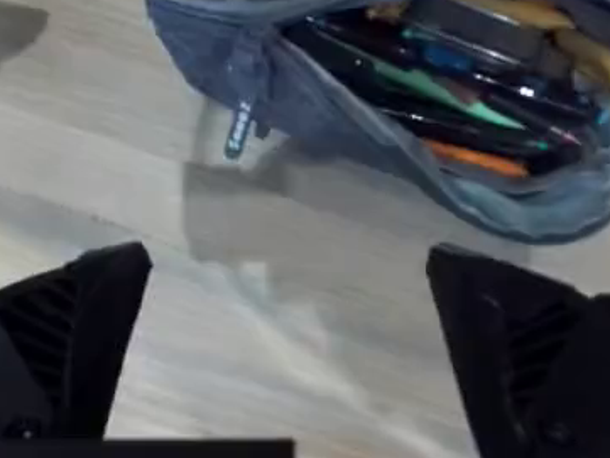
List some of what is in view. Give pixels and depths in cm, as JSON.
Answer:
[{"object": "oblong blue-grey fabric pouch", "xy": [414, 73], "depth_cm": 29.6}]

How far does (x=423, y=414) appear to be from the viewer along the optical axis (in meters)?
0.374

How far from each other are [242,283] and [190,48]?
0.140 metres

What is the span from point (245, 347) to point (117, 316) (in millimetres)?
210

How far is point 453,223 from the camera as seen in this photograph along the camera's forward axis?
0.343 metres

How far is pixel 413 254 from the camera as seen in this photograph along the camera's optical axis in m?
0.349

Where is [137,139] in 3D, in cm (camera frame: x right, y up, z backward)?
(-9.3, 5.0, -34.0)

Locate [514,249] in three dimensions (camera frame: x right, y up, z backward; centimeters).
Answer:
(11.5, -1.1, -34.5)

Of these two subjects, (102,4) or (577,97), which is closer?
(577,97)

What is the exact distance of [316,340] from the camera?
1.199ft

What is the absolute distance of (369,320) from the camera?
361 millimetres

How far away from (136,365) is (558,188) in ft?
0.845

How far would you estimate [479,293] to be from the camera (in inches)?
6.44

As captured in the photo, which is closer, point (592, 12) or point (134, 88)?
point (592, 12)

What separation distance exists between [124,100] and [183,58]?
0.200 ft

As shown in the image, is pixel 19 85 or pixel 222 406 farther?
pixel 222 406

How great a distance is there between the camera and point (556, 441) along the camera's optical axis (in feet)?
0.369

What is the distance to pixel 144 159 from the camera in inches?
13.52
